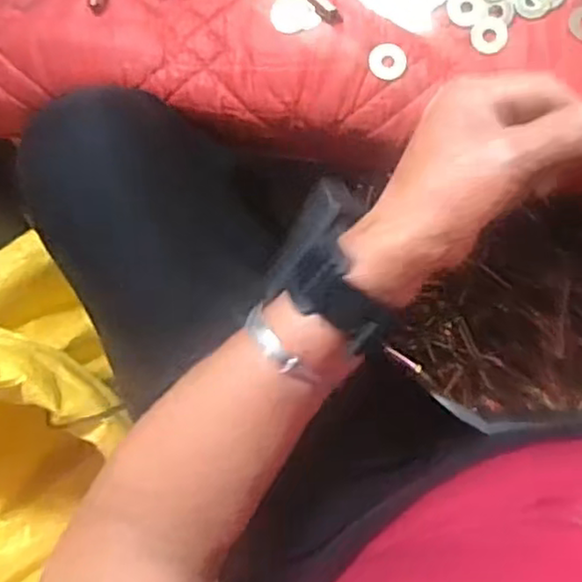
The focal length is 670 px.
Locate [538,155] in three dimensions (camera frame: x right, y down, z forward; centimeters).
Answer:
(11.1, -6.2, 28.4)

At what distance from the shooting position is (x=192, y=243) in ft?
1.36

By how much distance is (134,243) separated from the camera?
40.0 cm

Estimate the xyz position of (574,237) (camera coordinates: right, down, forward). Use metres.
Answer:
(0.309, -0.061, 0.701)

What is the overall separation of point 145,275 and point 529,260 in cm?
46.1

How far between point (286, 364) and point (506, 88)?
16.8cm

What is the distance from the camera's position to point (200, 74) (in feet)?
1.33

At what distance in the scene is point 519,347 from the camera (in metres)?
0.74

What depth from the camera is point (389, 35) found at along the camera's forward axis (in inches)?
15.25

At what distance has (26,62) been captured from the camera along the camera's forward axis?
42.2 centimetres

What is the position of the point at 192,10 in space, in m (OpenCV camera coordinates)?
(-0.062, -0.182, 0.409)

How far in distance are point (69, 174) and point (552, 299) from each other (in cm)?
53.5

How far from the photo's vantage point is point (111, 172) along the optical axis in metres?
0.39

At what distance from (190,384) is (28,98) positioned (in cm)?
22.4

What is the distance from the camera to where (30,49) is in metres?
0.42

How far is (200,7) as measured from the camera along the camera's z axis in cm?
40.8
